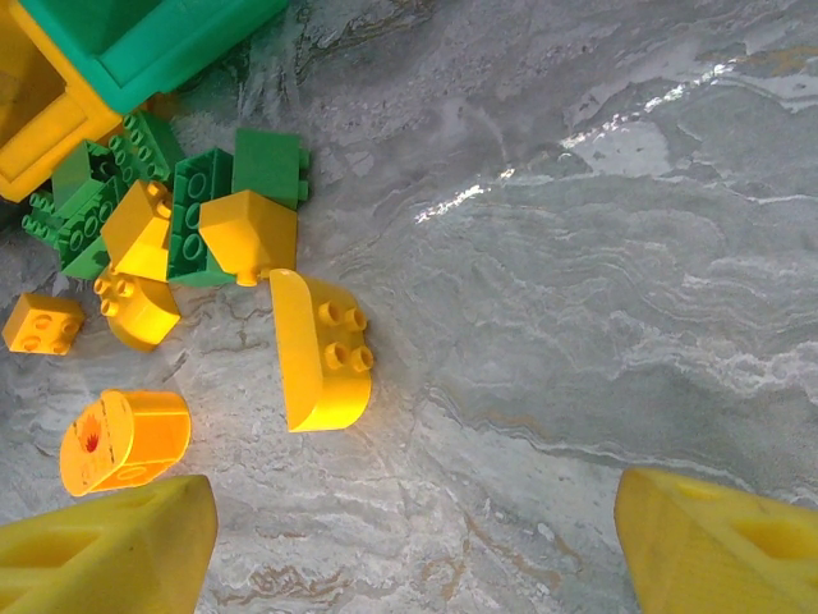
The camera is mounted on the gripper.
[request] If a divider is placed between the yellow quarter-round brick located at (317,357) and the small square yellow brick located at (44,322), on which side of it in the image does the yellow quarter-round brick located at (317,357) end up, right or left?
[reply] right
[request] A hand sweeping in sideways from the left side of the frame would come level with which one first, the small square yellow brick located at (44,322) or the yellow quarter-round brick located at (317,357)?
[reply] the small square yellow brick
